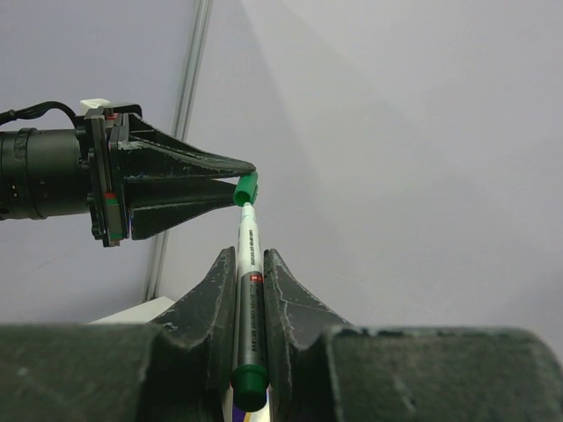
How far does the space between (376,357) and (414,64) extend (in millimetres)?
795

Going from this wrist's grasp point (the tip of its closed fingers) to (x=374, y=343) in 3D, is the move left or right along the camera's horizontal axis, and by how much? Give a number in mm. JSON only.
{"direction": "right", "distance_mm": 20}

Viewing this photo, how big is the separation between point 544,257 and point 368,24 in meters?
0.534

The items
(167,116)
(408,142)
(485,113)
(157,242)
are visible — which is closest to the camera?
(485,113)

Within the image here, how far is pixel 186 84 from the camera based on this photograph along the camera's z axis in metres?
0.941

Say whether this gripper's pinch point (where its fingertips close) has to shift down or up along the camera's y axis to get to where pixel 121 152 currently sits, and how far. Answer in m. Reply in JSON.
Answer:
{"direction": "up", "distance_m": 0.050}

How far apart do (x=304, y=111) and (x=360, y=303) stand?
1.407 ft

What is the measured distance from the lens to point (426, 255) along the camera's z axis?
753 mm

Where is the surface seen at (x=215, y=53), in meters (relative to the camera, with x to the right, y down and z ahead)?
(-0.163, -0.385, 0.917)

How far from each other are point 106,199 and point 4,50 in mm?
545

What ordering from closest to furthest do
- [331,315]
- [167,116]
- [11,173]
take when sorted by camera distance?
[331,315], [11,173], [167,116]

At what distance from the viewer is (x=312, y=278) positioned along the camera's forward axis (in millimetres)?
857

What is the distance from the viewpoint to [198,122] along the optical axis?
0.956 metres

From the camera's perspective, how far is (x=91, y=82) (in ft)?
2.354

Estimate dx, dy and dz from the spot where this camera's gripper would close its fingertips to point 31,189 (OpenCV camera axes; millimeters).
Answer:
(-138, -30, 68)

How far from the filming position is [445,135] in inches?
28.39

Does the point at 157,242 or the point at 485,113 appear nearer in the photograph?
the point at 485,113

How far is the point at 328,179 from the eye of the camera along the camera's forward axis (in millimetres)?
823

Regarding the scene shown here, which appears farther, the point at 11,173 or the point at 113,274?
the point at 113,274

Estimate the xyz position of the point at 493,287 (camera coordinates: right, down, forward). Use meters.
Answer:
(0.382, 0.139, 0.710)

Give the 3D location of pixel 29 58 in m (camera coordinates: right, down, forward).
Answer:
(-0.421, -0.255, 0.603)

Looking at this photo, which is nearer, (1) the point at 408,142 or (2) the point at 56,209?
(2) the point at 56,209

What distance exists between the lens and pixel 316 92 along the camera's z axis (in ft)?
2.686

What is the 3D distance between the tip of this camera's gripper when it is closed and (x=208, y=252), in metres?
0.845

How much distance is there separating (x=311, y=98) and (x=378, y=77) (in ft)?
0.464

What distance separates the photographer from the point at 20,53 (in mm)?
588

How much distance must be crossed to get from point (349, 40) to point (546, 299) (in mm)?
598
